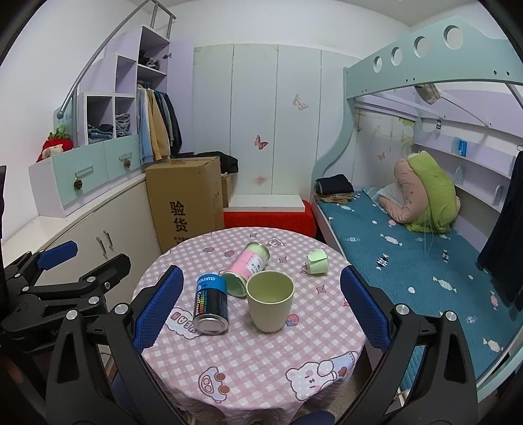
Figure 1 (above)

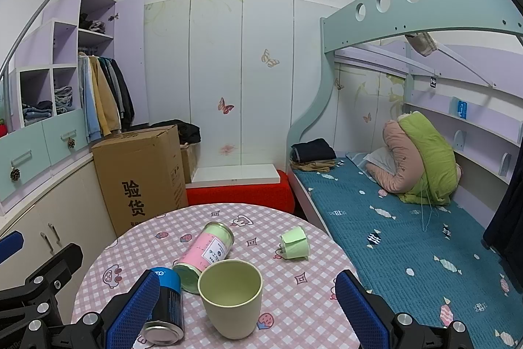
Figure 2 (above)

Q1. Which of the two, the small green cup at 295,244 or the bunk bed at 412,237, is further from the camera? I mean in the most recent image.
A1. the bunk bed

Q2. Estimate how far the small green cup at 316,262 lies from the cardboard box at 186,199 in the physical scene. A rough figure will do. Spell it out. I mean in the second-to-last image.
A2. ninety-eight centimetres

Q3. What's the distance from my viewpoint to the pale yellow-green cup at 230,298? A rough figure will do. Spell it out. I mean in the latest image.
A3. thirty-two centimetres

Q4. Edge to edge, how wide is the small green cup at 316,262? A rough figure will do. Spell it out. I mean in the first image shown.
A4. six centimetres

